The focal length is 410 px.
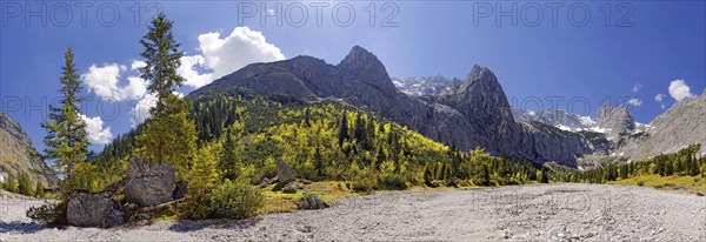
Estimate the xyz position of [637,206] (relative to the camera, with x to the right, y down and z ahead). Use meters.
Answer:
(19.67, 5.90, 28.59)

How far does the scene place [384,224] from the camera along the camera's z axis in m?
26.2

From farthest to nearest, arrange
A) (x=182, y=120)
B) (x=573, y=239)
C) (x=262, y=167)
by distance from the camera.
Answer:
(x=262, y=167), (x=182, y=120), (x=573, y=239)

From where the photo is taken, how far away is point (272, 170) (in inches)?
2832

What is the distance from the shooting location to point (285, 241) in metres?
21.4

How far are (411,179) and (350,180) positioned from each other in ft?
37.2

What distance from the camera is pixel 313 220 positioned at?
94.1 feet

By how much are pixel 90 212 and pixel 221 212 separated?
764 cm

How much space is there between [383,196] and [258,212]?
2163cm

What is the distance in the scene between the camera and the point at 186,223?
1022 inches

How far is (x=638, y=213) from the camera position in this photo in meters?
25.3

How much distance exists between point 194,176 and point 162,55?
40.1ft

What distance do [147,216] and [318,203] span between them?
1403 cm

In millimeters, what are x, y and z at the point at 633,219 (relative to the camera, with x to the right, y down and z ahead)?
(15622, 5469, 23000)

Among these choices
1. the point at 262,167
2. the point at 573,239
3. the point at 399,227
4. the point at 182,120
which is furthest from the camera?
the point at 262,167

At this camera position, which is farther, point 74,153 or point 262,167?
point 262,167

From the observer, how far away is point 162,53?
3491 cm

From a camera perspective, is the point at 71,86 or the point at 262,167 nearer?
the point at 71,86

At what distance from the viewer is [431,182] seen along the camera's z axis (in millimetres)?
75625

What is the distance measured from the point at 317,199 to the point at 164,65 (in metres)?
17.5

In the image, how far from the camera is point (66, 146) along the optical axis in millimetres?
27703

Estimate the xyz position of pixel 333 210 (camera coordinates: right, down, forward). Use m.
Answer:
(-1.61, 7.44, 34.16)
